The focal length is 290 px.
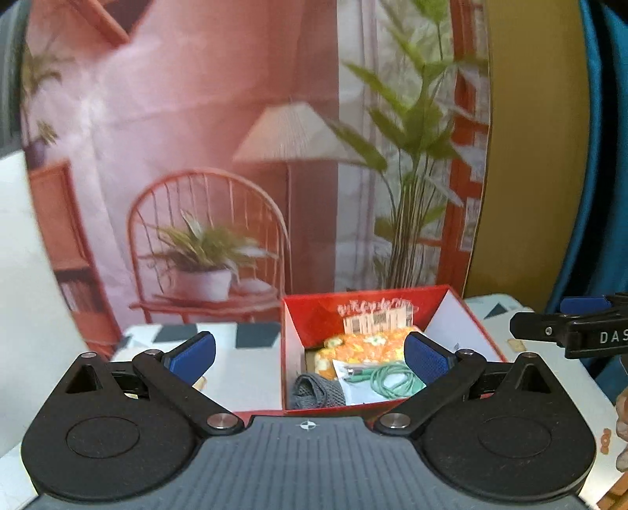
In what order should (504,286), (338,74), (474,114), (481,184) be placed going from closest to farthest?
(338,74) → (474,114) → (481,184) → (504,286)

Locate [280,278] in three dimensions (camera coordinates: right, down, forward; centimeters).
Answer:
(-6.9, 3.6, 72.6)

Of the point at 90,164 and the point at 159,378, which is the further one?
the point at 90,164

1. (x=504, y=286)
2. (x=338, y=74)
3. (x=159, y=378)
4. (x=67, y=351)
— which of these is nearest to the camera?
(x=159, y=378)

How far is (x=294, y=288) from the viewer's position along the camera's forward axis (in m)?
0.744

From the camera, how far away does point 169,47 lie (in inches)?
17.30

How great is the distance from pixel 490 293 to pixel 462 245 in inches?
7.31

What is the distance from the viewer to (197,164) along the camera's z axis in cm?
57.2

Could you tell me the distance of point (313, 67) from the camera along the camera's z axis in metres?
0.498

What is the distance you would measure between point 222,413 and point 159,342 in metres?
0.593

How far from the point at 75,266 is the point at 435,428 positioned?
35.51 inches

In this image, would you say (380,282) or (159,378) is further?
(380,282)

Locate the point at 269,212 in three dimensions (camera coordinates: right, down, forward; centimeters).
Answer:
(-8.7, -11.4, 64.0)

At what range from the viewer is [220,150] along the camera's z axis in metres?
0.564

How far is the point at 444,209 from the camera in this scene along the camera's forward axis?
662mm

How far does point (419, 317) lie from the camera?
509 mm

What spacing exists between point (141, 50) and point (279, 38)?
12.02 inches

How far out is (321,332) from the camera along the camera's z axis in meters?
0.509

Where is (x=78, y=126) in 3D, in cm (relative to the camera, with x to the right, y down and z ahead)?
(-55.0, -33.0, 48.0)

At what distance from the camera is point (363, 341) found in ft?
1.526

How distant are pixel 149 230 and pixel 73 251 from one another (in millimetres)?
271

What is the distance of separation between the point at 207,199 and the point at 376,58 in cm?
48.1
